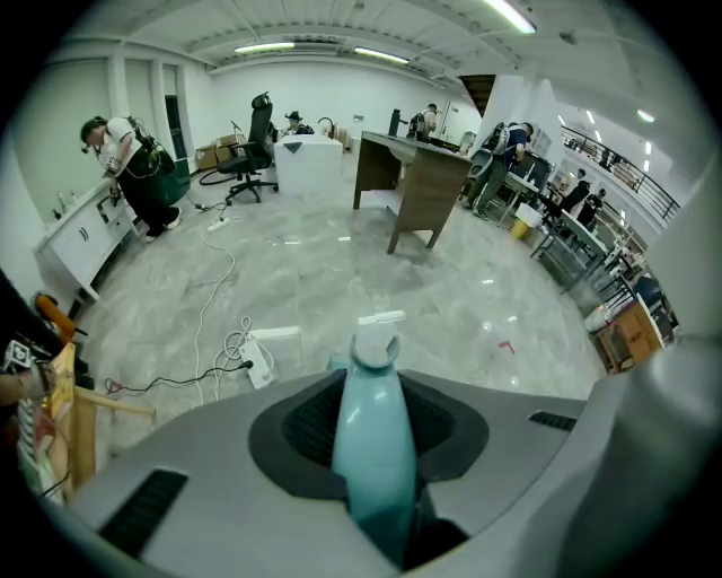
Between the brown desk at (423, 193) and point (214, 220), the one lying at greater depth is point (214, 220).
From where the picture was taken, point (319, 150) is about 1491 millimetres away.
The Euclidean distance from the brown desk at (423, 193) to point (281, 301) measures 1054 millimetres.
The distance from the camera to point (310, 175) is 1667 millimetres.
